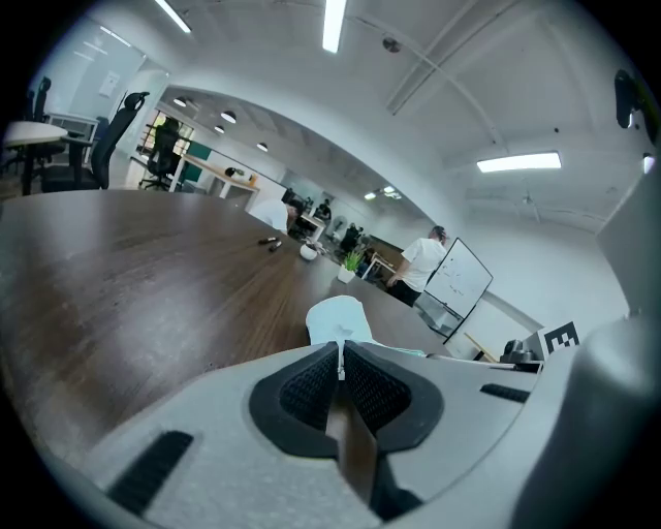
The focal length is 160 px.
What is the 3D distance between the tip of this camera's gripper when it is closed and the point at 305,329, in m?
0.15

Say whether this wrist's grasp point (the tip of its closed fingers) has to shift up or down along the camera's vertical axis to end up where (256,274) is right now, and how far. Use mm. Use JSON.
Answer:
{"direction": "up", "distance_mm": 34}

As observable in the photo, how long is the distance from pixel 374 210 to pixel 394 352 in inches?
210.79

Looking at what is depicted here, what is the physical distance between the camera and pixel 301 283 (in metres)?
0.37

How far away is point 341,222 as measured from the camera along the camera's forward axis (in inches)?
196.04

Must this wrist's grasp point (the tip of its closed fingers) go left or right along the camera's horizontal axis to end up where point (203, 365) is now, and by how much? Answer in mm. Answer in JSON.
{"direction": "left", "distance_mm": 133}

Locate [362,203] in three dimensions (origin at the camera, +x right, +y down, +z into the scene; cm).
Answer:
(82.4, -200.7, 484.8)

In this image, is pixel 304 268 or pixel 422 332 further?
pixel 422 332

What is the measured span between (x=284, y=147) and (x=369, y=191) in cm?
300.9

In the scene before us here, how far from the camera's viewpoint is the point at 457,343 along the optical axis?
2159mm

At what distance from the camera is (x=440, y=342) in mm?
567

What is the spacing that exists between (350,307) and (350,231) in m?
4.93

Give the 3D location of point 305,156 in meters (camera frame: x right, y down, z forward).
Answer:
(-0.962, -3.315, 4.178)

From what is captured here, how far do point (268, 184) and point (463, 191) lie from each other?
13.297 feet

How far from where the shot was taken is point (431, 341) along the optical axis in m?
0.52

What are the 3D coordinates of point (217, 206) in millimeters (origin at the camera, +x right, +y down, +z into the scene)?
(-458, -225, 494)

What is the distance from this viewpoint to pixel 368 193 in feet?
15.52

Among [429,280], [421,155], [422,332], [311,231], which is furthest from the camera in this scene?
[311,231]

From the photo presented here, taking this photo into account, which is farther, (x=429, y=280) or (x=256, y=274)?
(x=429, y=280)

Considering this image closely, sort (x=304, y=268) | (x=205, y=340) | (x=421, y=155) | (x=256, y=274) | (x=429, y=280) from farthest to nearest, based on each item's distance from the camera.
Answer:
(x=421, y=155) > (x=429, y=280) > (x=304, y=268) > (x=256, y=274) > (x=205, y=340)

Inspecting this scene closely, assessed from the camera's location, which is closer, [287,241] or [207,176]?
[287,241]

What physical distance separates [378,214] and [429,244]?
3.71 metres

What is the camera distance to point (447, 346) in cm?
228.3

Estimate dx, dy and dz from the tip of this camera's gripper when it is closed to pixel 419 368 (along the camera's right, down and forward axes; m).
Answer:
(0.035, 0.000, -0.043)

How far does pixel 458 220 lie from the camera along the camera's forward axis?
2.95 metres

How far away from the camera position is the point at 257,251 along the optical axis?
38.7 centimetres

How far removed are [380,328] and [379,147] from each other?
3.12 metres
